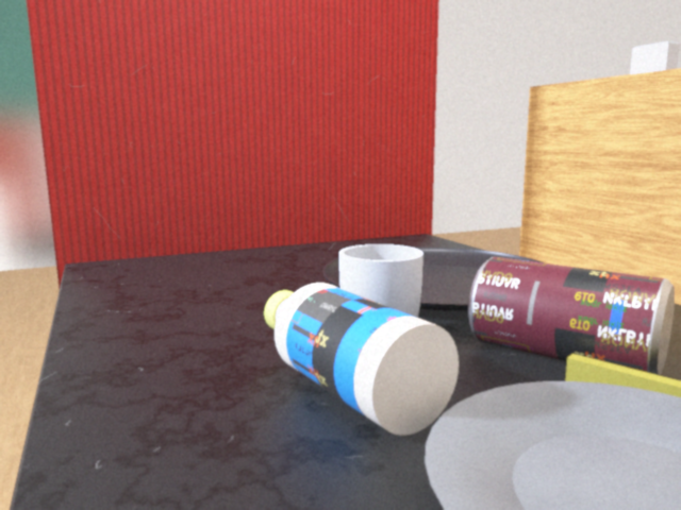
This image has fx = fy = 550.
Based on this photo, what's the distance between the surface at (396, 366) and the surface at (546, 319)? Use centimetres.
13.9 centimeters
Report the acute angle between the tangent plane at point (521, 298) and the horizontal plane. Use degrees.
64°
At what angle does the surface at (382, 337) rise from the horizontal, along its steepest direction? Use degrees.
35°
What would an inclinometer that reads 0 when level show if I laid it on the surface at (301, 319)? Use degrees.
55°
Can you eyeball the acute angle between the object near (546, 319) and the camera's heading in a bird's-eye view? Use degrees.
53°
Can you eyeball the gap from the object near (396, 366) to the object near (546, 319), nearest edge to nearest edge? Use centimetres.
7.7 centimeters
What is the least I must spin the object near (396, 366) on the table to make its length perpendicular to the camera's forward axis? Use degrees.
56°
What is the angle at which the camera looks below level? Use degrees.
12°
